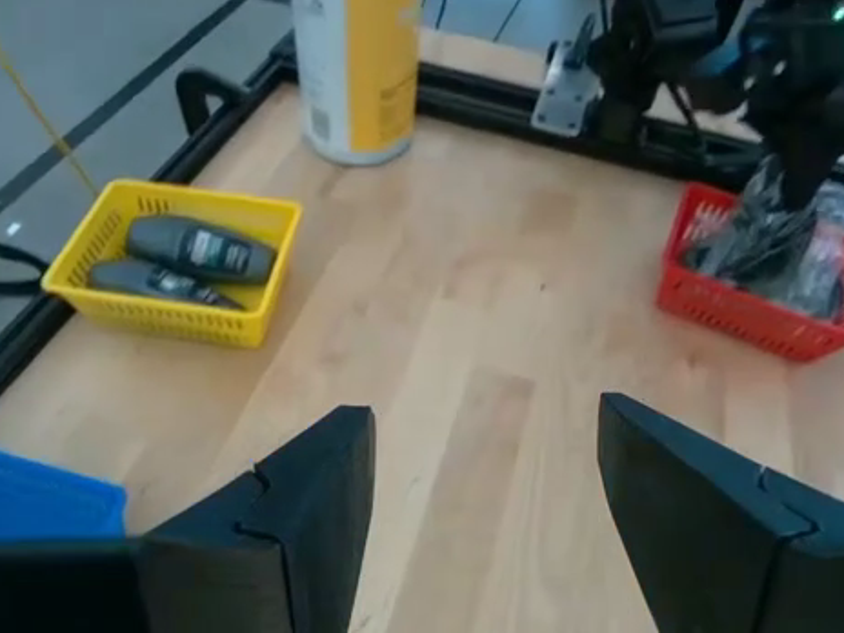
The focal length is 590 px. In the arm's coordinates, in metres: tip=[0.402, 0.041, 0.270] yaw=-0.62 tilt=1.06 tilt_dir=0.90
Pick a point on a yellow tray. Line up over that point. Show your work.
Yellow tray: pixel (88, 279)
Going straight down, the gripper lands: below the image
Gap right in the image ~ -0.235 m
Gap up in the image ~ 0.231 m
Image right, in the arm's axes = (cos(yaw), sin(yaw)) = (cos(-0.62), sin(-0.62)) = (0.814, -0.581)
Image up, in the arm's axes = (-sin(yaw), cos(yaw)) = (0.581, 0.814)
Move = gap right * image right + gap up * image up = -0.235 * (0.814, -0.581) + 0.231 * (0.581, 0.814) = (-0.057, 0.325) m
New position = tip + move = (0.402, 0.041) + (-0.057, 0.325) = (0.345, 0.366) m
Distance to move = sqrt((-0.057)**2 + 0.325**2) = 0.330 m
Lined up before the move (within 0.02 m)? 0.330 >= 0.02, so no
